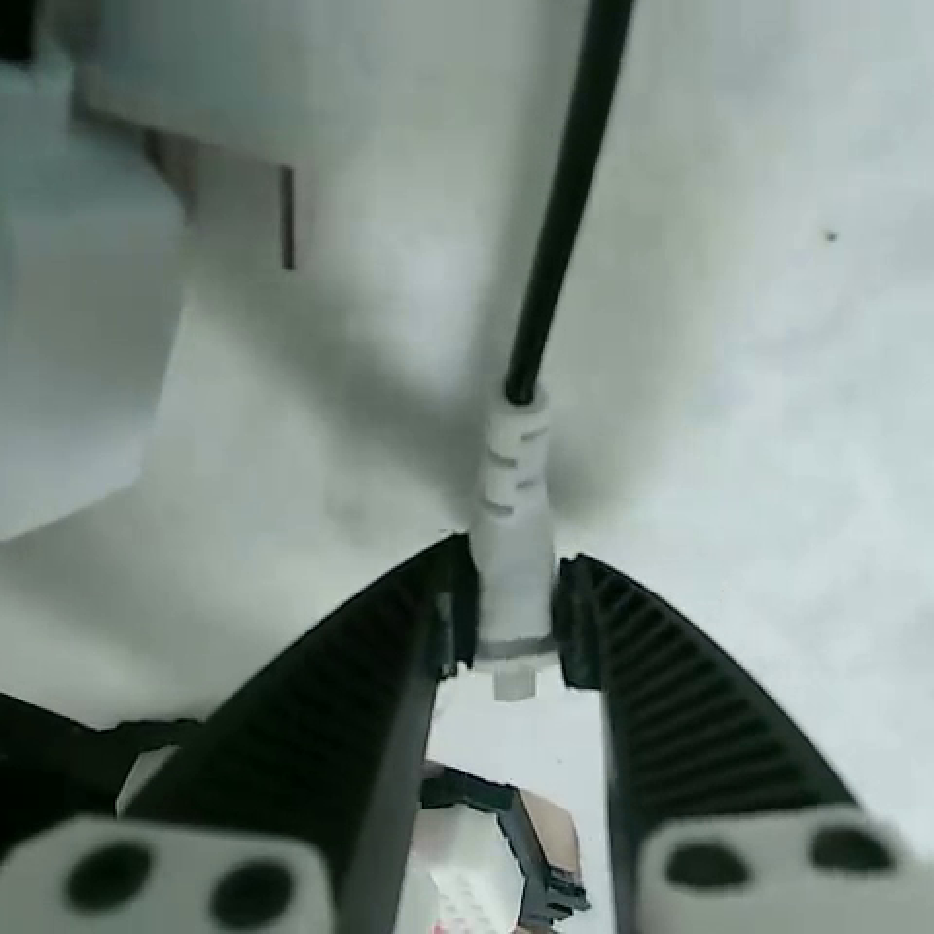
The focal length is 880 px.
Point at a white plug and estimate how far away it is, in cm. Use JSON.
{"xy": [512, 526], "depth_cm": 11.8}
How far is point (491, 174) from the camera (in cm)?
9.0
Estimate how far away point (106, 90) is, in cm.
9.1
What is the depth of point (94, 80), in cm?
9.0
